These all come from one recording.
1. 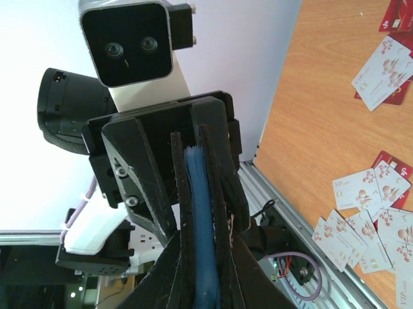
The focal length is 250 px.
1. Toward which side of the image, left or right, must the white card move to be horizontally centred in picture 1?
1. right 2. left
2. left
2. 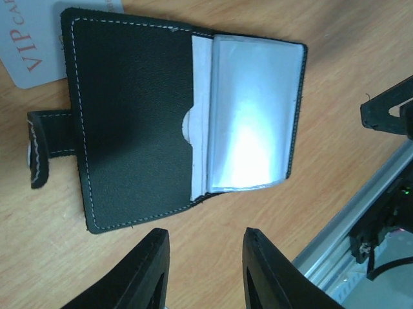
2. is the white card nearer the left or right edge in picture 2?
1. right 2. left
2. left
